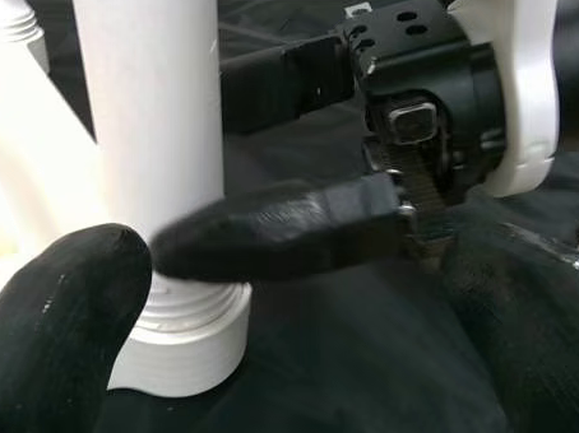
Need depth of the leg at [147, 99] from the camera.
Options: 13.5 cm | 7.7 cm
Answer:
13.5 cm
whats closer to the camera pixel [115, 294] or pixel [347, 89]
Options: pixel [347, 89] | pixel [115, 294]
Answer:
pixel [115, 294]
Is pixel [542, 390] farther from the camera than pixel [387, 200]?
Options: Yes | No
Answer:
No
